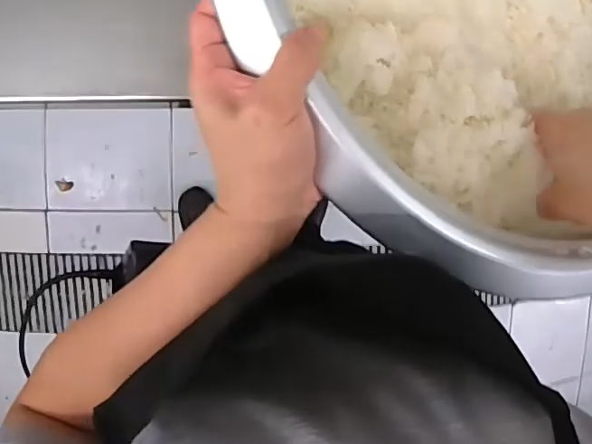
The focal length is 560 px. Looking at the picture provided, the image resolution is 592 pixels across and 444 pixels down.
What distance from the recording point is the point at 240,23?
25.0 centimetres

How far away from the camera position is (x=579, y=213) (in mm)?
301

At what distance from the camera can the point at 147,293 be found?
0.916 ft

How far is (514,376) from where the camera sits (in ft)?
0.811

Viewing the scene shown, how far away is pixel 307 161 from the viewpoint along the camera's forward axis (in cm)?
25.3

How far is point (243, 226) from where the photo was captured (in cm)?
25.9

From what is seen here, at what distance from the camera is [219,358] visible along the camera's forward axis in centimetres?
27.4

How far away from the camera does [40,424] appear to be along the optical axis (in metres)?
0.272

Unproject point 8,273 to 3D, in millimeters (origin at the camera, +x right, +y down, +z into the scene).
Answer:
(-693, 150, 1227)

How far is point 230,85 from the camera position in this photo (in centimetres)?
24.5
